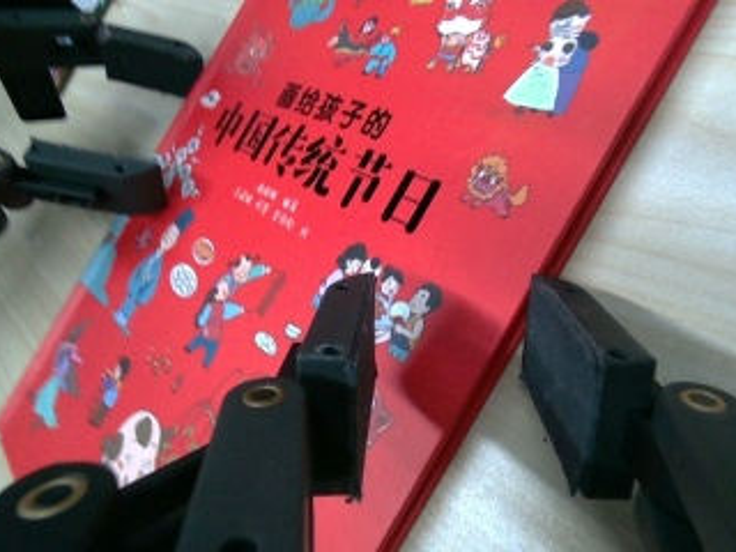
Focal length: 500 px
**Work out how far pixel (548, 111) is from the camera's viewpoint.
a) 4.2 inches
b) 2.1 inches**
a

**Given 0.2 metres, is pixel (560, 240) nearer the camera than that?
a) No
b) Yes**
b

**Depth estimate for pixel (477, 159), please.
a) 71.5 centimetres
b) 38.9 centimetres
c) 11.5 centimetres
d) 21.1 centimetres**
c

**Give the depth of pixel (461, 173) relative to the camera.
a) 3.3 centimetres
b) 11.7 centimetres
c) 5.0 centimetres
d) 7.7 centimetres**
b

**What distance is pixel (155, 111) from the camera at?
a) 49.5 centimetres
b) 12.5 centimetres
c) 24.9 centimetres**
c

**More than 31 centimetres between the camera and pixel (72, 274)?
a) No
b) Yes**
a

